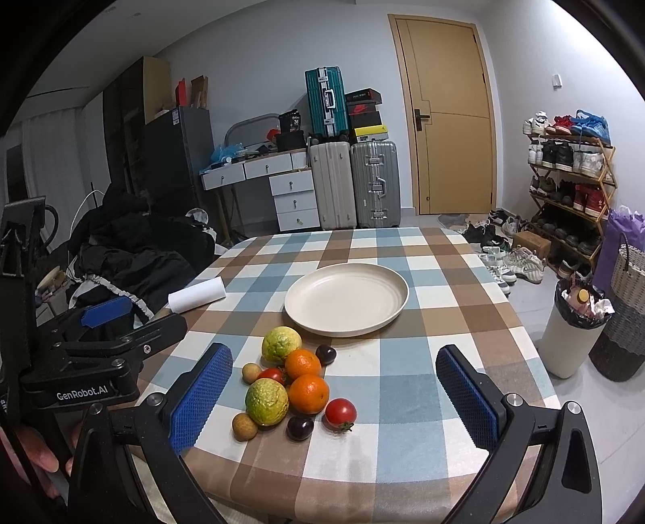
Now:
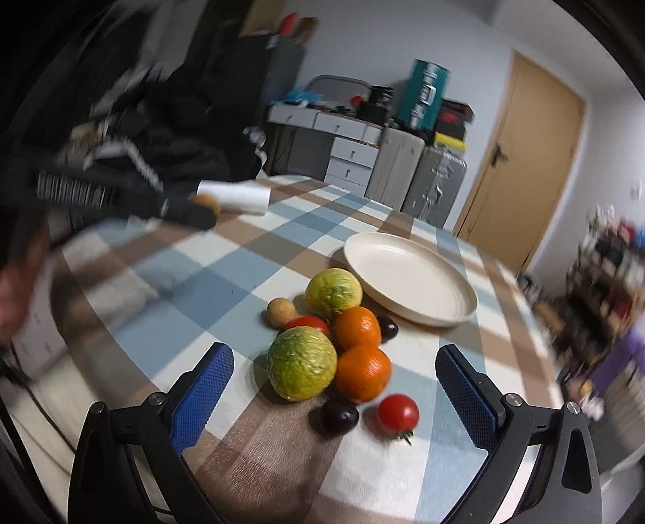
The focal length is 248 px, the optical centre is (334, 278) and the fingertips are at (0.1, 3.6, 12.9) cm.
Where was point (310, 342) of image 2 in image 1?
[261, 388]
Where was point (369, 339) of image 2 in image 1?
[306, 370]
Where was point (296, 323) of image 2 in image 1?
[258, 378]
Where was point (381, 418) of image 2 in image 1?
[328, 419]
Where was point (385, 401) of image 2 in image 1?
[327, 407]
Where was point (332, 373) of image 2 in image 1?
[283, 402]
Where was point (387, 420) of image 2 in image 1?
[332, 419]
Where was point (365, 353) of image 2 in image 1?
[301, 381]
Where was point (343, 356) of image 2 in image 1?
[290, 387]
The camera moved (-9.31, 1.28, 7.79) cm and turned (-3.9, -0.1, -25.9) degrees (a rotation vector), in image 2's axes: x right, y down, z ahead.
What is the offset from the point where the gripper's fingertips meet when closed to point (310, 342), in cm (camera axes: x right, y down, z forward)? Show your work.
In image 1: (261, 388)
Lens distortion: too large to triangulate
Depth by eye: about 14.7 cm
Right of the camera = (x - centre x) * depth / focal length = (310 - 334) * 14.7 / 248 = -1.4 cm
Down from the camera = (y - centre y) * depth / focal length = (342 - 278) * 14.7 / 248 = 3.8 cm
From the fingertips = (right, down, depth) - fingertips = (-1.4, 3.8, 14.7) - (0.1, 3.6, 12.9) = (-1.5, 0.2, 1.8) cm
Would the fingertips close on that exact spot? no
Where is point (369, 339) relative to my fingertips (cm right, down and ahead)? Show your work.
In image 1: (306, 370)
Lens distortion: small
With the camera's turn undone = (306, 370) rotated by (3.9, 0.1, 25.9) degrees = (274, 331)
Shift in x = 274 - 369 = -95 px
Pixels from centre = 274 - 334 = -60 px
Depth = (focal length * move right - pixels from centre * move ahead) / shift = (248 * (-9.31) - (-60) * 7.79) / (-95) = (-2308.88 - (-467.4)) / (-95) = -1841.48 / (-95) = 19.4 cm
Right of the camera = (x - centre x) * depth / focal length = (369 - 334) * 19.4 / 248 = 2.7 cm
Down from the camera = (y - centre y) * depth / focal length = (339 - 278) * 19.4 / 248 = 4.8 cm
From the fingertips = (right, down, depth) - fingertips = (2.7, 4.8, 19.4) - (0.1, 3.6, 12.9) = (2.6, 1.2, 6.5) cm
Would the fingertips close on that exact spot? no
